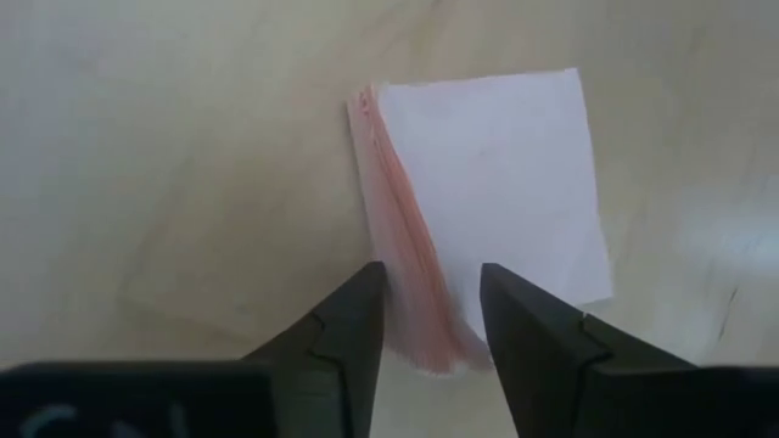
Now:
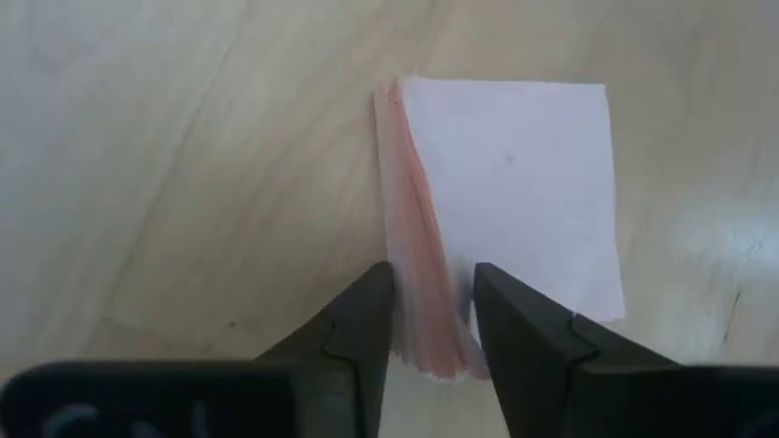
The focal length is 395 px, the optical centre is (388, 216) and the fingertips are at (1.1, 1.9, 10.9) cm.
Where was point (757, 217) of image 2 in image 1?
[752, 218]
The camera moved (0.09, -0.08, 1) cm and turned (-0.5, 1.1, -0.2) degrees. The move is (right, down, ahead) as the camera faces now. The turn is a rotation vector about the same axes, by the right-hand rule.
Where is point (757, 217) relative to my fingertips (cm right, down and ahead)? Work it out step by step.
Match in image 1: (752, 218)
Lens distortion: small
With the camera's turn undone = (752, 218) rotated by (0.5, -1.1, 0.2) degrees = (738, 216)
Shift in x = 738 - 757 = -19 px
Pixels from centre = 738 - 388 = 350 px
Depth = (focal length * move right - pixels from centre * move ahead) / shift = (395 * 0.09 - 350 * 1) / (-19) = (35.55 - 350) / (-19) = -314.45 / (-19) = 16.6 cm
Right of the camera ≈ 15.7 cm
Down from the camera ≈ 0.0 cm
From the fingertips = (right, down, depth) - fingertips = (15.7, 0.0, 16.6) - (1.1, 1.9, 10.9) = (14.6, -1.9, 5.7) cm
Would closing now pinch that exact spot? no
